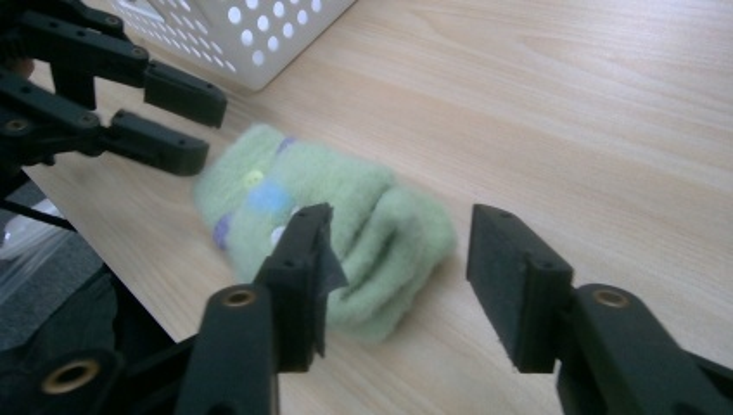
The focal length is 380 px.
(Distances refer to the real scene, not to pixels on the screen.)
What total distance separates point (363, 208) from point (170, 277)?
134mm

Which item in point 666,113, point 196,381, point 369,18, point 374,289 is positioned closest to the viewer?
point 196,381

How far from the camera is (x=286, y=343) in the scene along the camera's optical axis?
7.1 cm

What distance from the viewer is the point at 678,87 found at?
0.184m

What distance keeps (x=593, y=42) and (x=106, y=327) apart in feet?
1.267

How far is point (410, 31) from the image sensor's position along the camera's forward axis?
0.259 metres

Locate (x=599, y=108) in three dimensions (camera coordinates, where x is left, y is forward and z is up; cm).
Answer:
(-11.9, 19.0, 5.1)

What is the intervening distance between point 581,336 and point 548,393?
8.9 cm

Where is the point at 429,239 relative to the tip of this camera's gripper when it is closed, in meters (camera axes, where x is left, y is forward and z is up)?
(-0.017, 0.041, -0.007)

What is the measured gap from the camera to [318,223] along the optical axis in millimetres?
89

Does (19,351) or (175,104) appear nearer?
(175,104)

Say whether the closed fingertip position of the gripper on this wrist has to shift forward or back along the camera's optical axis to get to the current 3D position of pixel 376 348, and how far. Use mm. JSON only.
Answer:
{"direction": "forward", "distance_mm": 45}

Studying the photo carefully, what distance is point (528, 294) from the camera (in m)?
0.070

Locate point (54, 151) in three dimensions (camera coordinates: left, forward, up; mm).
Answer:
(126, 151, 23)

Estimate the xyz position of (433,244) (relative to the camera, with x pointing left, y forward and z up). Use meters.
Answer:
(-0.028, 0.156, -0.015)

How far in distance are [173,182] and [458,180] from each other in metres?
0.180

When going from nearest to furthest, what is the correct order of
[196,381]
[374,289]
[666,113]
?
[196,381] < [374,289] < [666,113]

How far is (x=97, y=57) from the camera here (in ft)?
0.600

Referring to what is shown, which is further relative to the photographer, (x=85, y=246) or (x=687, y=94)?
(x=85, y=246)

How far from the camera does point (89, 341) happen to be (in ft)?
0.961

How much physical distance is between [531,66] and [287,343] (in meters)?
0.211

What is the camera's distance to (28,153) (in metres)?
0.146

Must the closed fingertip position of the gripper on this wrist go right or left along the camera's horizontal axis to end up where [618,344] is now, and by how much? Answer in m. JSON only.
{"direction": "right", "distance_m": 0.029}

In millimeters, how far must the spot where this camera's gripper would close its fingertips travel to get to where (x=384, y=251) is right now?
22

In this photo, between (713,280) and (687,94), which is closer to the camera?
(713,280)

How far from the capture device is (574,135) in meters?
0.185

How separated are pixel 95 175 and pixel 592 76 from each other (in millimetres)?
327
